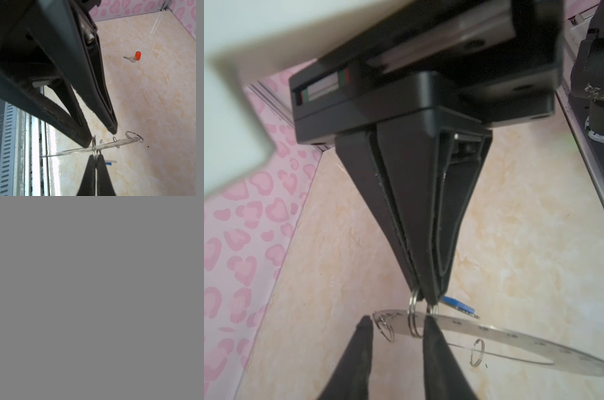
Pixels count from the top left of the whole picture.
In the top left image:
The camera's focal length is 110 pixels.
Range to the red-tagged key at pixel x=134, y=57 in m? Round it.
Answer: Roughly 0.48 metres.
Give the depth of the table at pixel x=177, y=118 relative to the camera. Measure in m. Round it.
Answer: Approximately 0.37 metres.
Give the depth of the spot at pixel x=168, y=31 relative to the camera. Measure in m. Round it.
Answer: 0.55 metres from the camera.
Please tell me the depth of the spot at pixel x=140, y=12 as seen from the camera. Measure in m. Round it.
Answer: It's 0.68 metres away.
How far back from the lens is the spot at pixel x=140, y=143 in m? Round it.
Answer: Roughly 0.34 metres from the viewpoint.
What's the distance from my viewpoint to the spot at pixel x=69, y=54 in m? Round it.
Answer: Its depth is about 0.05 metres.
